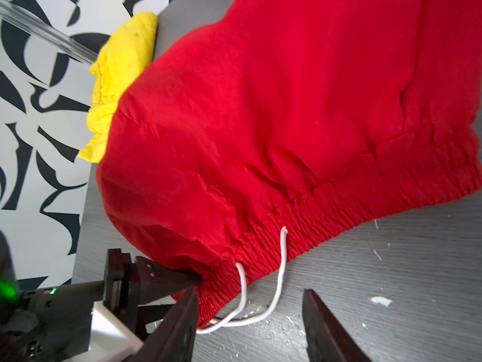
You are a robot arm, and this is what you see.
Operator: Is the white drawstring near <225, 322> to the gripper's left or to its right?
1) right
2) left
Robot: 2
Operator: Find the gripper-frame vertical offset from the pointing axis to the white drawstring near <225, 322>.
1) 142 millimetres up
2) 142 millimetres down
Robot: 2
Operator: how far ahead of the gripper tips is the white drawstring near <225, 322> along its axis
1) 24 millimetres
2) 73 millimetres
3) 51 millimetres
4) 35 millimetres
Robot: 2
